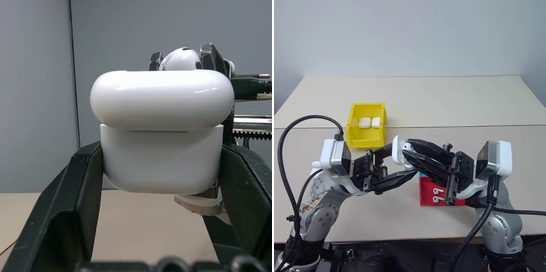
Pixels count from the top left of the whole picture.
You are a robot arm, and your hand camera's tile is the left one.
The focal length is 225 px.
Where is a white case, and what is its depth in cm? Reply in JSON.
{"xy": [161, 142], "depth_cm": 8.6}
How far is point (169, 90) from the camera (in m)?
0.072
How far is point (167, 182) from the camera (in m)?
0.089
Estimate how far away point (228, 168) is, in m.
0.083
